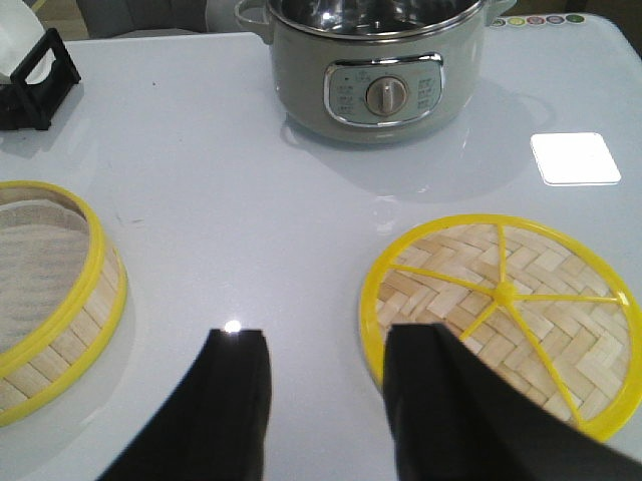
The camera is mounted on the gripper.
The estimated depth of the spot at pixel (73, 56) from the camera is 76 cm.
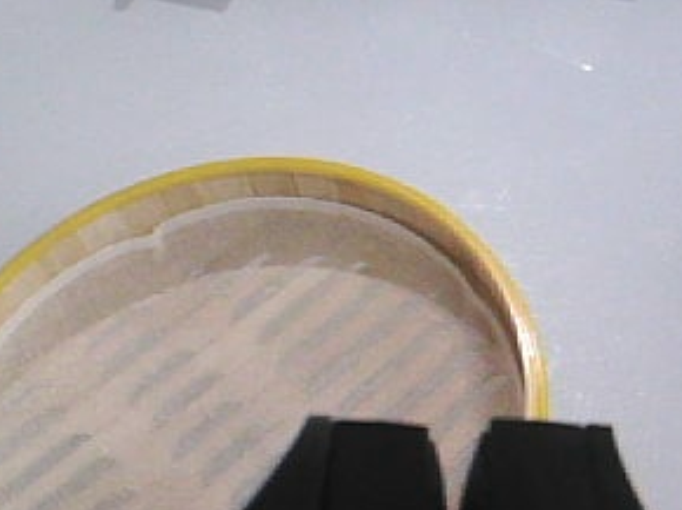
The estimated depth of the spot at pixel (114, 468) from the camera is 43 cm.
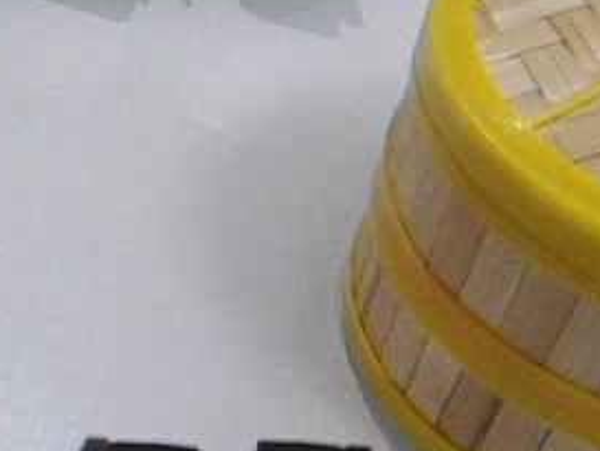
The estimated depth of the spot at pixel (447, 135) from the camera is 35 cm.
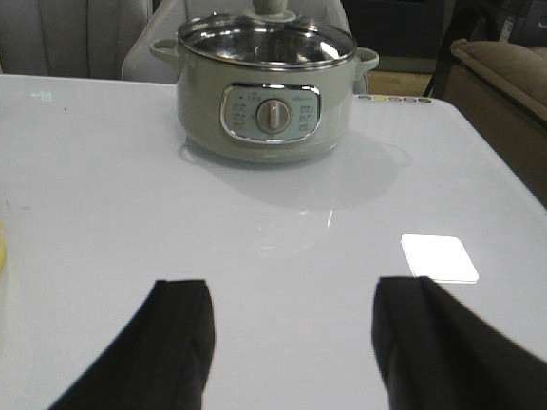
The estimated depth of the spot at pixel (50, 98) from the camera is 76 cm.
